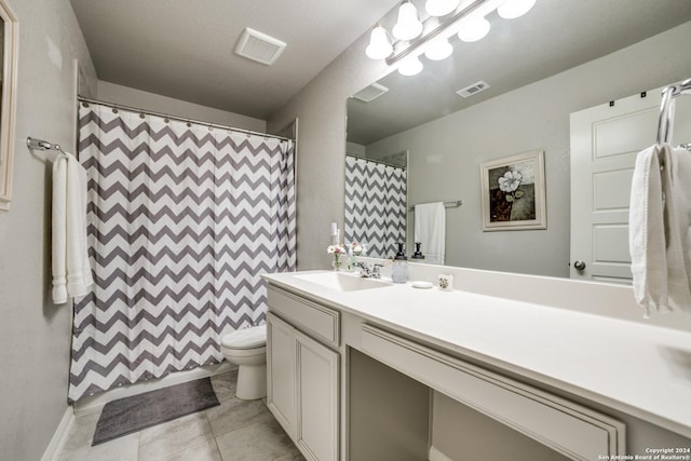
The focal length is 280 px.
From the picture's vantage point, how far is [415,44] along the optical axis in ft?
4.78

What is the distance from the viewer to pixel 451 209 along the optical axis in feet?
4.47

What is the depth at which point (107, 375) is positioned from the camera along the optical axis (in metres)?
1.83

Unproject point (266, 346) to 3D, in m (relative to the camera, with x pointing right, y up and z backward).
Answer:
(-0.53, -0.77, -1.87)

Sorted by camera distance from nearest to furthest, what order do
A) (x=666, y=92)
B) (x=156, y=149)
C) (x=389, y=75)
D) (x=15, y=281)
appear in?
(x=666, y=92) → (x=15, y=281) → (x=389, y=75) → (x=156, y=149)

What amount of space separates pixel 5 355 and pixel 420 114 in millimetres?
1965

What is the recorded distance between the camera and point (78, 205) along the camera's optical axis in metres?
1.39

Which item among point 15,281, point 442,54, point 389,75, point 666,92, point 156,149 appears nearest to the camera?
point 666,92

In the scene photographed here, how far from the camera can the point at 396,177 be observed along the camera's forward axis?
1645mm

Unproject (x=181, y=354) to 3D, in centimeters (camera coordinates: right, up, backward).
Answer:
(-120, -91, -207)

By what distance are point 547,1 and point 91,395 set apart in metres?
3.12

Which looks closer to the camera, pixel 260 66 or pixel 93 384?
pixel 93 384

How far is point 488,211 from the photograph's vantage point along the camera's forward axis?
123cm

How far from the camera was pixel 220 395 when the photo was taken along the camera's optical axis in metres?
1.94

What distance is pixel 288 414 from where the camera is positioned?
4.66ft

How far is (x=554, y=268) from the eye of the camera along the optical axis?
102 centimetres

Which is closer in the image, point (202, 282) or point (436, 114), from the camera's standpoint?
point (436, 114)

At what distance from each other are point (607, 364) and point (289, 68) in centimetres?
244

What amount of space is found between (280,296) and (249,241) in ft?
3.23

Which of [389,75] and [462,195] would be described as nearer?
[462,195]

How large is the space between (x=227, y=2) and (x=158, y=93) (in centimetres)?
147

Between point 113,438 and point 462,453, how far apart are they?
1803mm

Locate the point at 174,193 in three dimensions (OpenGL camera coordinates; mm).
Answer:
(-1265, 271, -2084)
